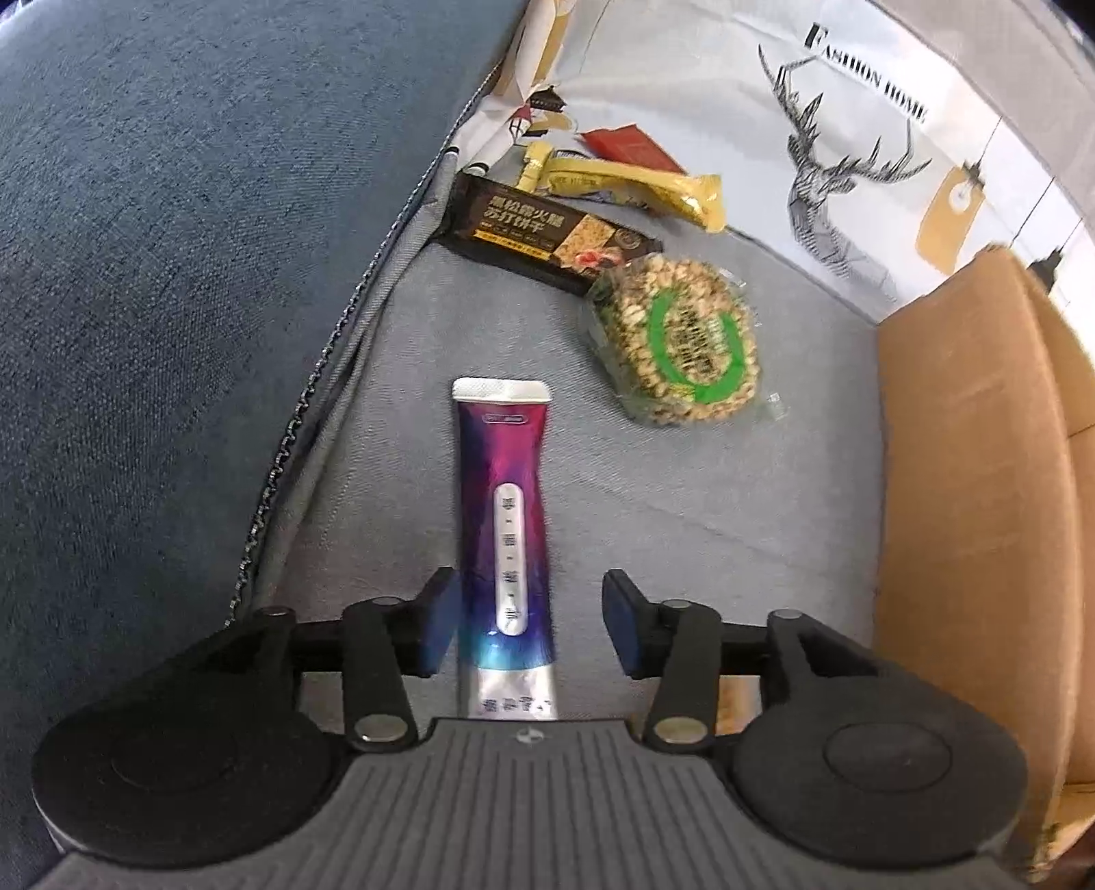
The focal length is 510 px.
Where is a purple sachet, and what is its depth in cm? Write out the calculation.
Pixel: (505, 541)
Endpoints: (461, 549), (546, 547)
Span in pixels = √((546 - 461)² + (549 - 547)²) = 85 px
Actual span ≈ 3.2 cm
Depth = focal length × actual span / span in pixels = 510 × 3.2 / 85 = 19.2 cm
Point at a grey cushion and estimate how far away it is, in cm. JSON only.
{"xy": [753, 507], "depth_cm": 23.3}
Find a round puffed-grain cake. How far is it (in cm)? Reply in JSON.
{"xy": [675, 339], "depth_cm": 21.3}
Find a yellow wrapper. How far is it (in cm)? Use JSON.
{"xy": [623, 182], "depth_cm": 24.7}
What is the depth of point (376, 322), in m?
0.214
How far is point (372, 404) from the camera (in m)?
0.200
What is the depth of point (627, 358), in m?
0.209
